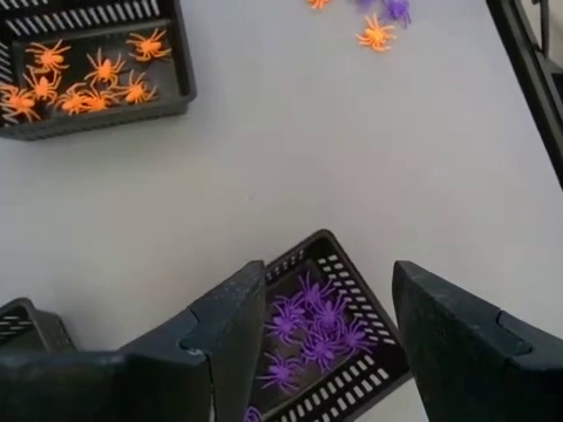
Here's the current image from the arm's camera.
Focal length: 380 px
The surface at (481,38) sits 33.9 cm from the camera.
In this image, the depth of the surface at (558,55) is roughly 74.5 cm.
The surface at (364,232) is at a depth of 30.7 cm.
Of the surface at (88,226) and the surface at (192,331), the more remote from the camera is the surface at (88,226).
